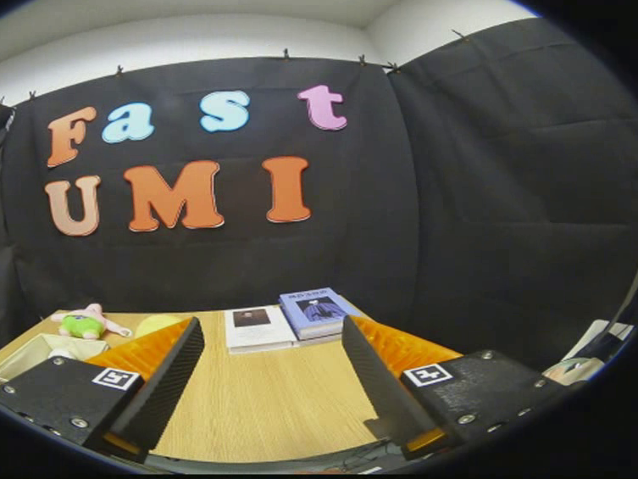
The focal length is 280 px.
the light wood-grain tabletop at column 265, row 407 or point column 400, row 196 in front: The light wood-grain tabletop at column 265, row 407
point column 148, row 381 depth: 0.081m
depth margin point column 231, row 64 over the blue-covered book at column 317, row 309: 0.207m
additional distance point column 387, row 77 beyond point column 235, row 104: 0.215m
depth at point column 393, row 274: 1.177m
